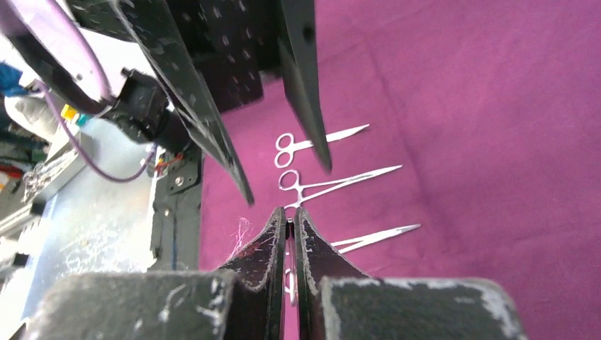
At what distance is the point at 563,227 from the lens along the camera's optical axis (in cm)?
24.4

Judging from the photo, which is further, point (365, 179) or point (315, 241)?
point (365, 179)

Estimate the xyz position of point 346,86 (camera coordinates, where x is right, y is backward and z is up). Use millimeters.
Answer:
(63, -419, 118)

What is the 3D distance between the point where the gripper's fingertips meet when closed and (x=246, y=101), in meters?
0.10

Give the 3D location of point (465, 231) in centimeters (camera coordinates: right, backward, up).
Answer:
(15.0, -27.7, -5.5)

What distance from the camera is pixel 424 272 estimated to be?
0.28 metres

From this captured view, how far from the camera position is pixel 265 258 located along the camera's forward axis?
0.281 ft

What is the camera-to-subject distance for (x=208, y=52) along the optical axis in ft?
0.59

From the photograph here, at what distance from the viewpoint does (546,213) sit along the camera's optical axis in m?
0.25

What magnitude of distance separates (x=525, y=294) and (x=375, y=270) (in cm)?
12.2

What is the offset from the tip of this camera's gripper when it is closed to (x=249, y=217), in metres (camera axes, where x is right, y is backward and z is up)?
(-0.065, -0.261, -0.041)

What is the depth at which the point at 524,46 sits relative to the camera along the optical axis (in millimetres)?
318

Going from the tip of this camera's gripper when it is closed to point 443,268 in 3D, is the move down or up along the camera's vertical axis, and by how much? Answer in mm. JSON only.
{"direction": "down", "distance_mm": 67}

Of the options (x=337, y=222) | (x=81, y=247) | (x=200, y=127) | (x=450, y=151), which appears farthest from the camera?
(x=81, y=247)

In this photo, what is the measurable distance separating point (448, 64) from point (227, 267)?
36.8 cm

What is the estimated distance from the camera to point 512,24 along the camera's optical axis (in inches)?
13.19

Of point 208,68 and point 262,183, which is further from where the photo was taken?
point 262,183

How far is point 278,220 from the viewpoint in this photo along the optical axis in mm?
124

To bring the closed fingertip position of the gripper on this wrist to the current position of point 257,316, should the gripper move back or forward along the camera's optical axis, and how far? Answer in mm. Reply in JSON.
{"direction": "back", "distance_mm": 101}

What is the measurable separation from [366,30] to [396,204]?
0.884 ft

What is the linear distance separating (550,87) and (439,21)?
0.16m

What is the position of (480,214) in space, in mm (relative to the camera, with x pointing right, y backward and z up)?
(164, -277, -38)

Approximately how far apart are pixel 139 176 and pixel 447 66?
54.0 cm

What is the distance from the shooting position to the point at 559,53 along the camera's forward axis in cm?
29.9

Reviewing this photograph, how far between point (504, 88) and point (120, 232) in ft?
1.98

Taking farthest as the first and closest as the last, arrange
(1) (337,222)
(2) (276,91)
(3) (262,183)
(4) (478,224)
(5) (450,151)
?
1. (2) (276,91)
2. (3) (262,183)
3. (1) (337,222)
4. (5) (450,151)
5. (4) (478,224)

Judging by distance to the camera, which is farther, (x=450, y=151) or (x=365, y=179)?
(x=365, y=179)
